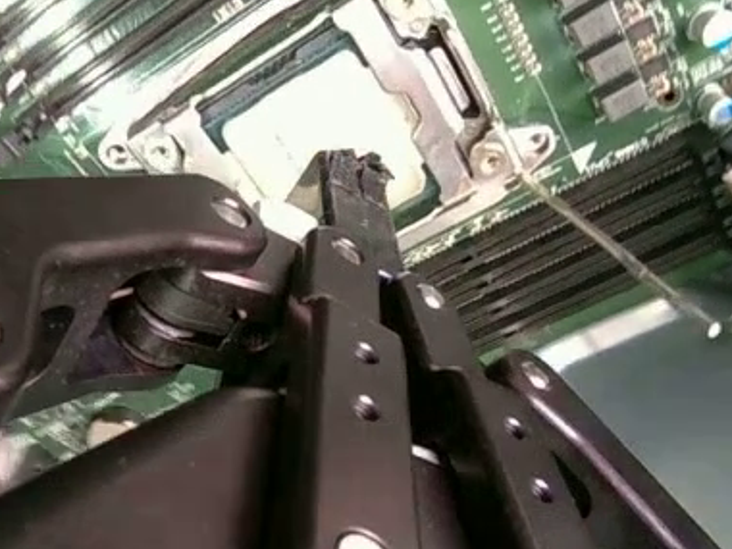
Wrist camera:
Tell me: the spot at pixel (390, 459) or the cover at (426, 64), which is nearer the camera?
The spot at pixel (390, 459)
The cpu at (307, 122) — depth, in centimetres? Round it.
19 centimeters
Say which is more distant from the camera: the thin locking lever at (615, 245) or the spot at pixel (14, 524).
The thin locking lever at (615, 245)
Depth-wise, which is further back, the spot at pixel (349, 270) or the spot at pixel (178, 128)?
The spot at pixel (178, 128)
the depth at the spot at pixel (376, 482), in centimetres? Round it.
8 centimeters
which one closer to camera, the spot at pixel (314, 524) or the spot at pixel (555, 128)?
The spot at pixel (314, 524)
